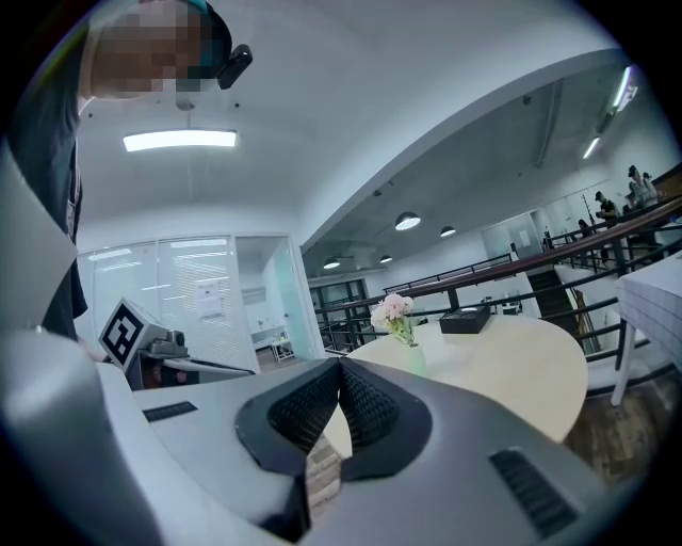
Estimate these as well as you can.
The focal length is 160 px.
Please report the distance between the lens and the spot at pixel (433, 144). I'd say 109 cm.
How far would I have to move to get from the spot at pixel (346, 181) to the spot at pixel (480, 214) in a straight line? The distance is about 459 cm.
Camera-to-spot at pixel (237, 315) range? Close to 193 cm.
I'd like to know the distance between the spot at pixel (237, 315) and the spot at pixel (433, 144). Close to 293 cm.
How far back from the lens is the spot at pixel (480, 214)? I'd estimate 376 cm.
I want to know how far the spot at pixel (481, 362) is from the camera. Looks like 40 cm.
